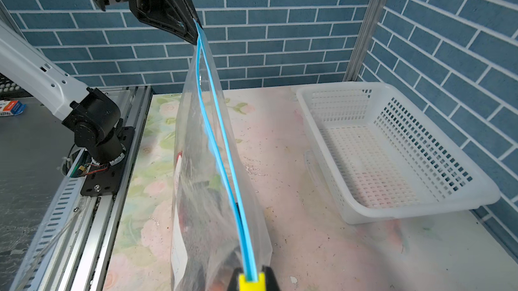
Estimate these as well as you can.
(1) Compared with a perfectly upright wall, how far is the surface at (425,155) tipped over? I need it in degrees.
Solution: about 12°
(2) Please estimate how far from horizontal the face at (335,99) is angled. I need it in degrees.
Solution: about 75°
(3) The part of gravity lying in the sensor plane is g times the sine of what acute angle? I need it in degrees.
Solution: about 46°
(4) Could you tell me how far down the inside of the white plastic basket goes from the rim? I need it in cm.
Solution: about 9.6 centimeters
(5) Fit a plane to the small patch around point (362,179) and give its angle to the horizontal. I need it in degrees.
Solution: about 2°
